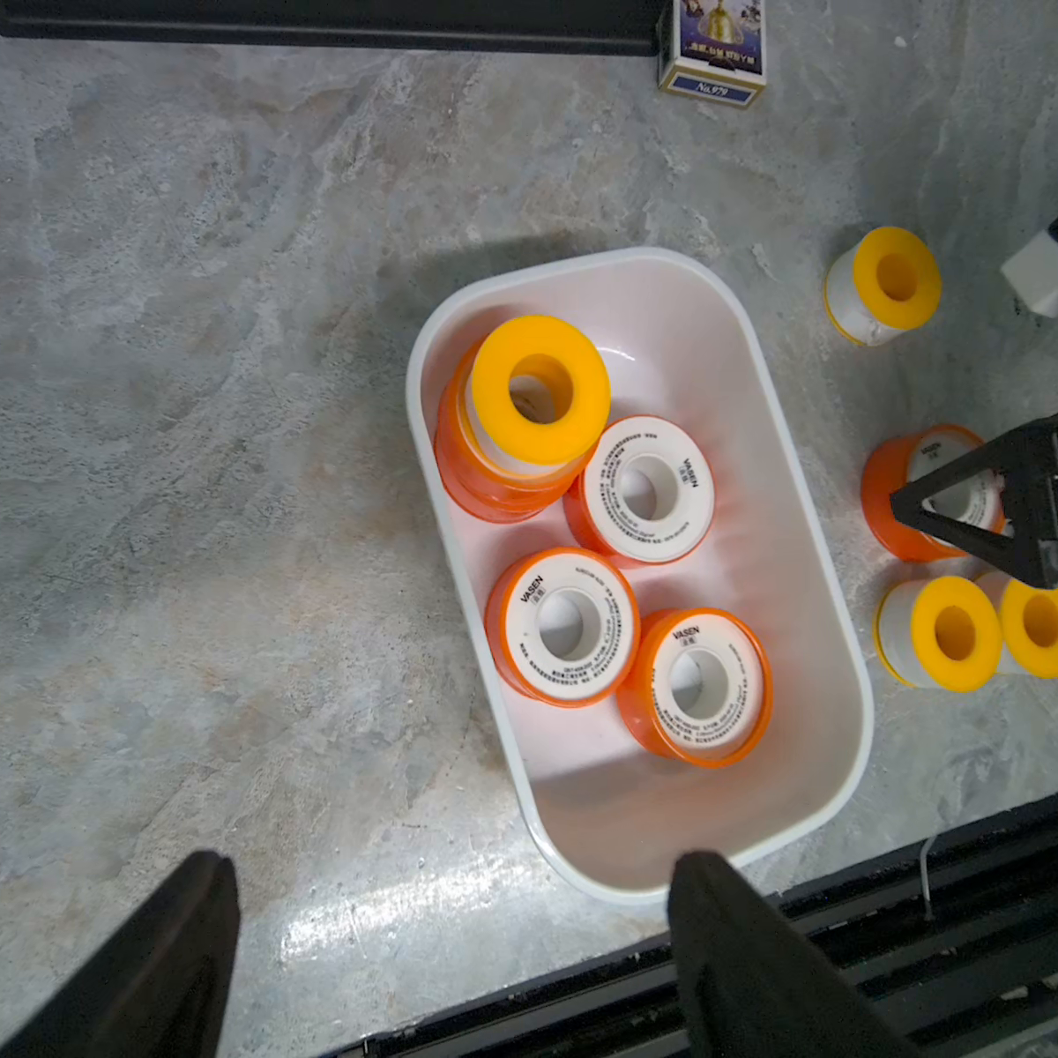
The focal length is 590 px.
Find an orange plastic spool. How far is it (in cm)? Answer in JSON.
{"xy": [696, 699], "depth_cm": 30.8}
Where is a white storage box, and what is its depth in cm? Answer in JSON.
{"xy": [620, 809], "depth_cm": 28.1}
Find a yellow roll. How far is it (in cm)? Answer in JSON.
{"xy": [937, 622], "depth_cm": 32.7}
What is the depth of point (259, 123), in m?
0.31
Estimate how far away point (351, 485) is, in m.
0.29
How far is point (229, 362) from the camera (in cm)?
28.9
